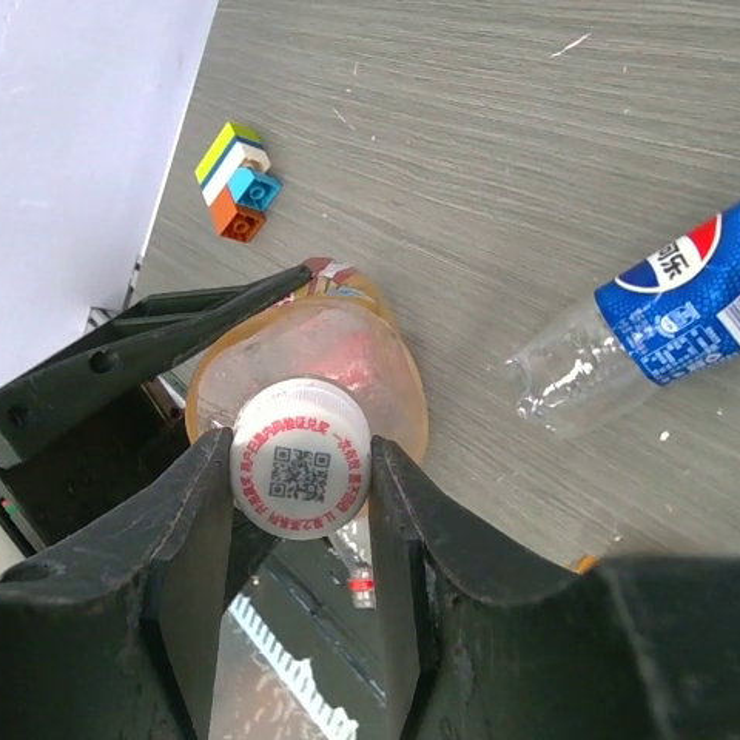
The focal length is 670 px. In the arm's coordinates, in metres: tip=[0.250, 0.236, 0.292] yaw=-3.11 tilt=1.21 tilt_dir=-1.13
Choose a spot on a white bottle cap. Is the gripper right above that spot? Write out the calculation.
White bottle cap: at (301, 460)
Where the gripper would land: (705, 463)
Offset right in the image ≈ 0.012 m, after correcting for the viewing angle (in raw pixels, the point is left of the landing spot)
Offset up in the image ≈ -0.003 m
Image right, in the arm's axes = (cos(yaw), sin(yaw)) = (cos(-3.11), sin(-3.11)) = (-1.000, -0.032)
Image up, in the arm's axes = (-sin(yaw), cos(yaw)) = (0.032, -1.000)
Move = offset right * image right + offset up * image up = 0.012 * (-1.000, -0.032) + (-0.003) * (0.032, -1.000) = (-0.012, 0.003) m
Goal = tip + move = (0.250, 0.236) + (-0.012, 0.003) = (0.238, 0.239) m
Length of the move = sqrt((-0.012)^2 + 0.003^2) = 0.012 m
Lined up (within 0.02 m)? 0.012 < 0.02, so yes
